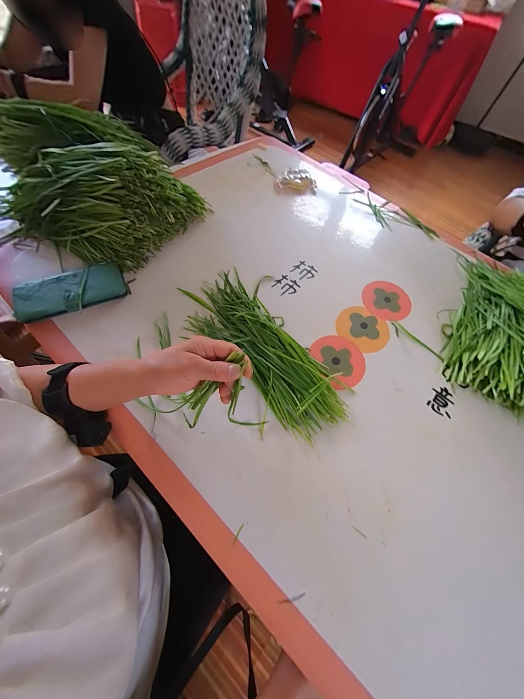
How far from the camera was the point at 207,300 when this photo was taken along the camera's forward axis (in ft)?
1.443

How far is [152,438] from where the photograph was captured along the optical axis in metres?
0.331

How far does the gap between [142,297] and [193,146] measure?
32.17 inches

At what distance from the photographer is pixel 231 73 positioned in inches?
41.25

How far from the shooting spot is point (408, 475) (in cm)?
33.4

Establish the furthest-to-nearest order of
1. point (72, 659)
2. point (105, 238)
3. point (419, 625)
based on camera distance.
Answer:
point (105, 238)
point (419, 625)
point (72, 659)

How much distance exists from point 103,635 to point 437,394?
478 millimetres

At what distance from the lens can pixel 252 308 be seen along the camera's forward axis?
427 millimetres

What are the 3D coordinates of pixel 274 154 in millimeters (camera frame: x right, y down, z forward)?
(37, -562, 704)

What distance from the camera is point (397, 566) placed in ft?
0.942

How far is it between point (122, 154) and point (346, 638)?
26.86 inches

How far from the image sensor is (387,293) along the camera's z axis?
48.3 centimetres

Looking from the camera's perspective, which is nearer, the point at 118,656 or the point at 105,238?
the point at 118,656

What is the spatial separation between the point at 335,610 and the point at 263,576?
0.279ft

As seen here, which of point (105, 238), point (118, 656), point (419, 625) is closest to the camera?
point (118, 656)

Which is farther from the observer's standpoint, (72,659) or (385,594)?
(385,594)

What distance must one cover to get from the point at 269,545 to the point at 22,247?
2.109 ft

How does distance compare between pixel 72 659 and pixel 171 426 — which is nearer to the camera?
pixel 72 659

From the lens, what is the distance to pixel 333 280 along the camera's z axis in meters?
0.490

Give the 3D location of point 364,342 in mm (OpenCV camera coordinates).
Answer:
(180, -13, 429)

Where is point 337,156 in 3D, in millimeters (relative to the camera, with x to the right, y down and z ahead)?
(671, -1720, 2176)

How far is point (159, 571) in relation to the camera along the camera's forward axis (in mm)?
332
